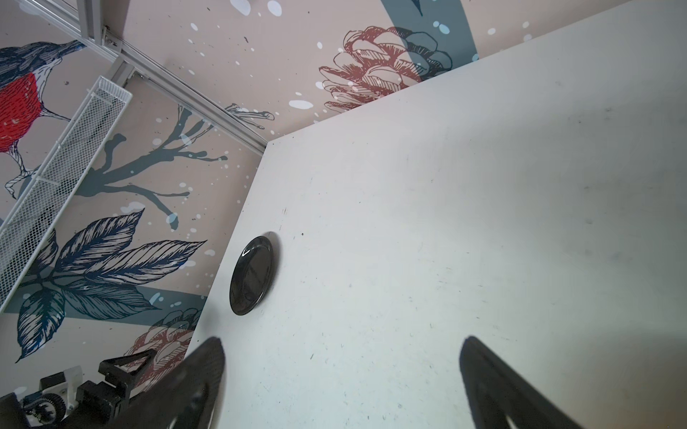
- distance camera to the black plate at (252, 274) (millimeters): 500
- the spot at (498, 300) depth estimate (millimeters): 217
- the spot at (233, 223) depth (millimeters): 749
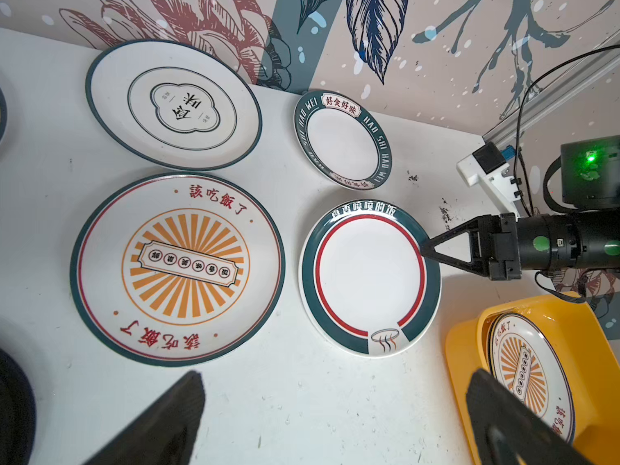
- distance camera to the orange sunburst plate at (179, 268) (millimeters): 283
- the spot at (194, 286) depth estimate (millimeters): 282
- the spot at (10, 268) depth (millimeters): 239
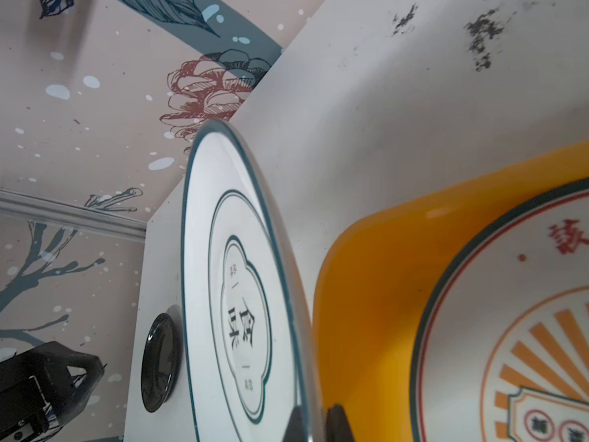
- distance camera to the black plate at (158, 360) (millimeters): 597
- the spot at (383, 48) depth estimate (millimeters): 332
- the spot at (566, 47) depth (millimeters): 199
